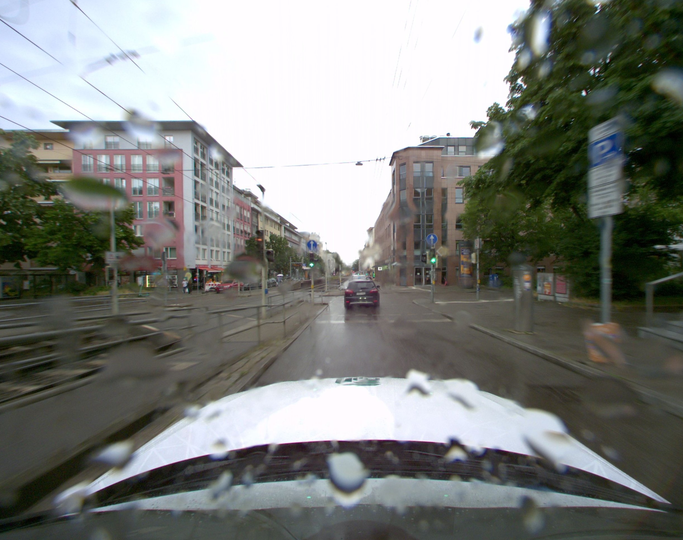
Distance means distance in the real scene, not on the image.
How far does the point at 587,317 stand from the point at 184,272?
39.2 m

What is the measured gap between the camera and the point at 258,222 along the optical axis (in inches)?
2422

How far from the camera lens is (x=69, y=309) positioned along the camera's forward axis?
39.3 ft

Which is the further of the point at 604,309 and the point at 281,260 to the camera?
the point at 281,260

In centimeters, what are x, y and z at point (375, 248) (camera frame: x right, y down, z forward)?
(921, -541, 7165)

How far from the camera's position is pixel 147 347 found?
772cm

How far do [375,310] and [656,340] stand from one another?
8.85 m

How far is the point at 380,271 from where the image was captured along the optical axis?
187 feet

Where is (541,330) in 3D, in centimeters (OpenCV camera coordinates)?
(501, 149, 653)

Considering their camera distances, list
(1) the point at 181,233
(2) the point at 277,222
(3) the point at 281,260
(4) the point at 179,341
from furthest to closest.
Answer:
(2) the point at 277,222, (3) the point at 281,260, (1) the point at 181,233, (4) the point at 179,341

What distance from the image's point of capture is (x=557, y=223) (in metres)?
23.3

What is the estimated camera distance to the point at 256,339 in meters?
7.06

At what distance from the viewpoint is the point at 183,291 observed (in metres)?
35.4

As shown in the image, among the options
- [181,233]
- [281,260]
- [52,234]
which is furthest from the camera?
[281,260]

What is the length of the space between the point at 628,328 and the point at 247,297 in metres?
23.2

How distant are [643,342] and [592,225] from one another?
7.88 metres

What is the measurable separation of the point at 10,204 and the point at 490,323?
42065 millimetres

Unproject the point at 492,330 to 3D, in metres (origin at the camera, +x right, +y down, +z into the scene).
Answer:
(3.92, 1.55, 6.81)

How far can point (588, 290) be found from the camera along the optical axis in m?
10.7

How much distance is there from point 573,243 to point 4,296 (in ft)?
144

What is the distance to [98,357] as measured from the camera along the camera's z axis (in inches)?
267

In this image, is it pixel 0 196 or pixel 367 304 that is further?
pixel 0 196
